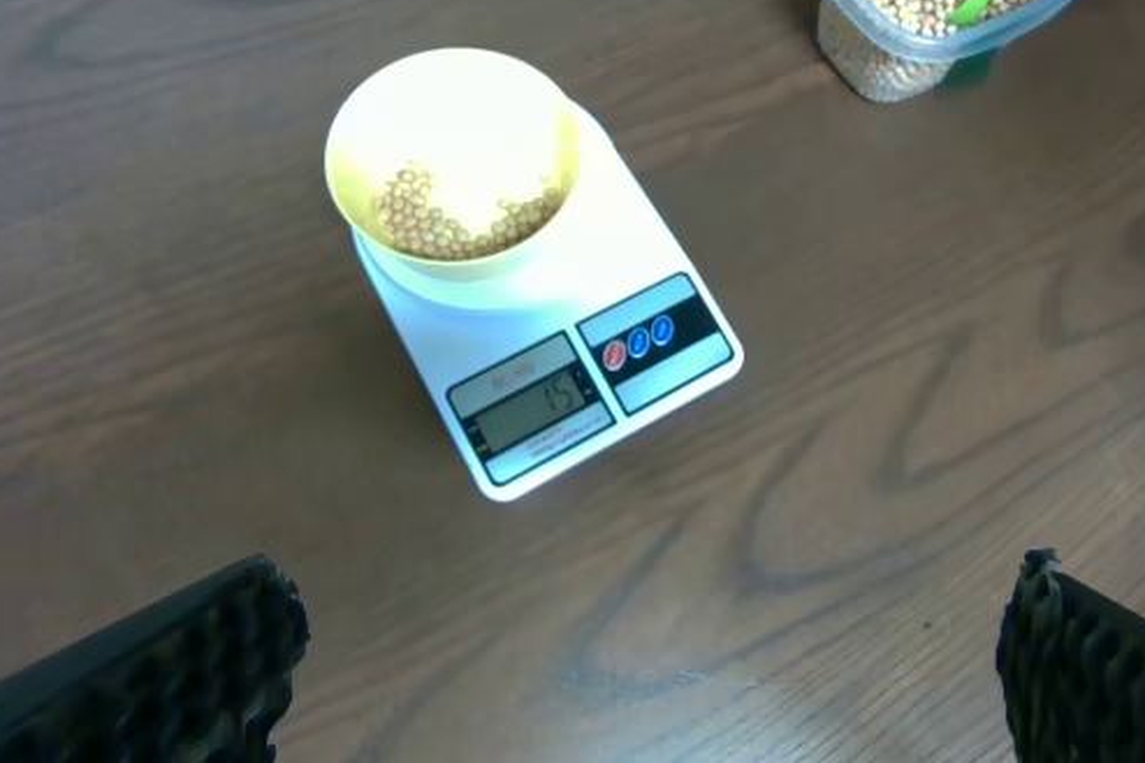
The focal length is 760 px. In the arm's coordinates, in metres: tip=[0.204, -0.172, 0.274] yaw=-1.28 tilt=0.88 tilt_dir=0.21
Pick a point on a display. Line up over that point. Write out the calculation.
Display: at (543, 402)
Going straight down, the gripper lands at: (597, 660)
Offset right in the picture ≈ -0.031 m
Offset up in the picture ≈ 0.118 m
Picture right, in the arm's axes = (cos(yaw), sin(yaw)) = (cos(-1.28), sin(-1.28)) = (0.287, -0.958)
Picture up, in the arm's axes = (-sin(yaw), cos(yaw)) = (0.958, 0.287)
Move = offset right × picture right + offset up × picture up = -0.031 × (0.287, -0.958) + 0.118 × (0.958, 0.287) = (0.104, 0.064) m
Target = tip + move = (0.204, -0.172) + (0.104, 0.064) = (0.308, -0.108) m
Length of the move = √(0.104² + 0.064²) = 0.122 m
Lined up before moving (within 0.02 m)? 0.122 ≥ 0.02, so no
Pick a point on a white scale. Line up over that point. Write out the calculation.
White scale: at (564, 349)
Going straight down, the gripper lands at: (597, 660)
Offset right in the picture ≈ -0.023 m
Offset up in the picture ≈ 0.146 m
Picture right, in the arm's axes = (cos(yaw), sin(yaw)) = (cos(-1.28), sin(-1.28)) = (0.287, -0.958)
Picture up, in the arm's axes = (-sin(yaw), cos(yaw)) = (0.958, 0.287)
Move = offset right × picture right + offset up × picture up = -0.023 × (0.287, -0.958) + 0.146 × (0.958, 0.287) = (0.133, 0.064) m
Target = tip + move = (0.204, -0.172) + (0.133, 0.064) = (0.337, -0.108) m
Length of the move = √(0.133² + 0.064²) = 0.148 m
Lined up before moving (within 0.02 m)? 0.148 ≥ 0.02, so no
